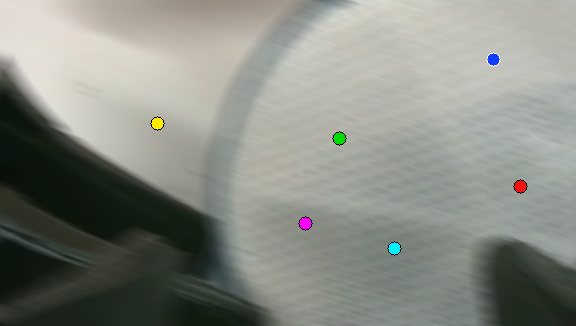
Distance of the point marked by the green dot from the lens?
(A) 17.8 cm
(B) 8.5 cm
(A) 17.8 cm
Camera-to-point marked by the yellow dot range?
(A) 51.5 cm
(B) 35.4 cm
(B) 35.4 cm
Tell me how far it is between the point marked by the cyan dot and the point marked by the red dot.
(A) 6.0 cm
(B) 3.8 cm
(B) 3.8 cm
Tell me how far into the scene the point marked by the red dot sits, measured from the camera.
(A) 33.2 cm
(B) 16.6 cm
(B) 16.6 cm
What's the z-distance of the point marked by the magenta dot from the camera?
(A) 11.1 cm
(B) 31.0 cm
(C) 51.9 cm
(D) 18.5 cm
(D) 18.5 cm
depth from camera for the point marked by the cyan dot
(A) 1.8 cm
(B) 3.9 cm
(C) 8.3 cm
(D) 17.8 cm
(D) 17.8 cm
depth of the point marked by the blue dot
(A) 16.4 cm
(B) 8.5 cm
(A) 16.4 cm
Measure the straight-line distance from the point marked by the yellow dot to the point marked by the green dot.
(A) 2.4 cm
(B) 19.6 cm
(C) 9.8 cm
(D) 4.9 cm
(B) 19.6 cm
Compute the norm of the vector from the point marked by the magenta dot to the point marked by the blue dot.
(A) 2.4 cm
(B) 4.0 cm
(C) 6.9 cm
(C) 6.9 cm
